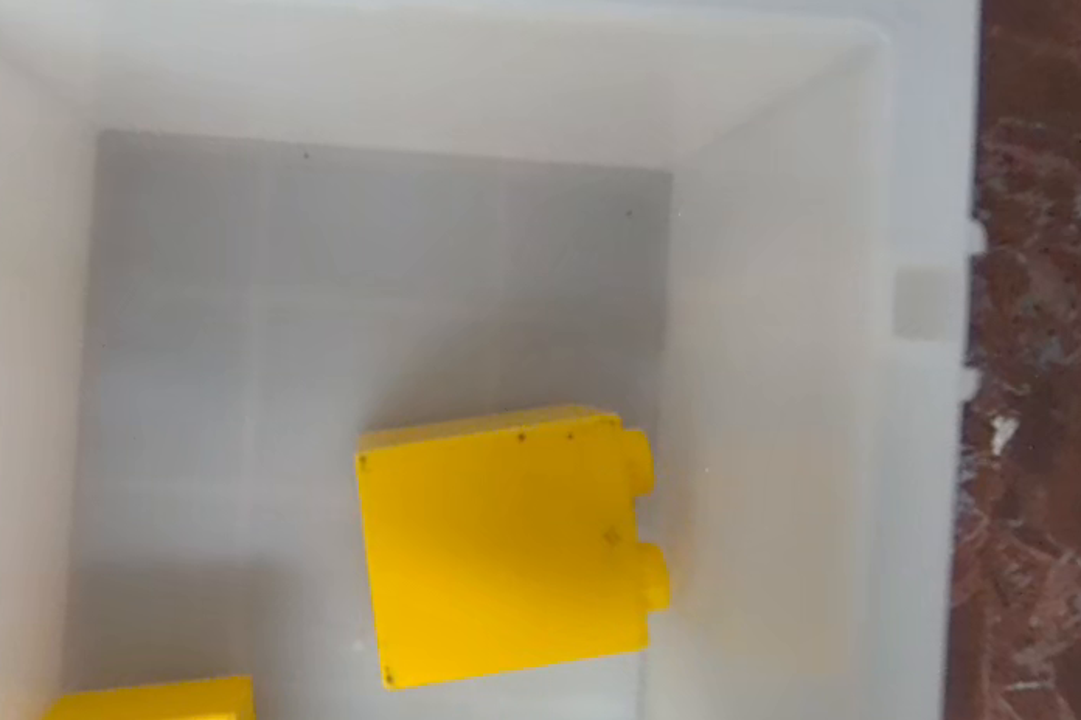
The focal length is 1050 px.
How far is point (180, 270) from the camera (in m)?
0.180
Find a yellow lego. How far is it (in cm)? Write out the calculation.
Location: (516, 574)
Edge pixels: (367, 562), (634, 527)
Apparent span = sqrt((634 - 367)^2 + (562 - 527)^2) = 269 px
Actual span ≈ 3.8 cm
Depth = focal length * actual span / apparent span = 1050 * 3.8 / 269 = 14.8 cm
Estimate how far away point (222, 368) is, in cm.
18.0
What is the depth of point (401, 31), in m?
0.115
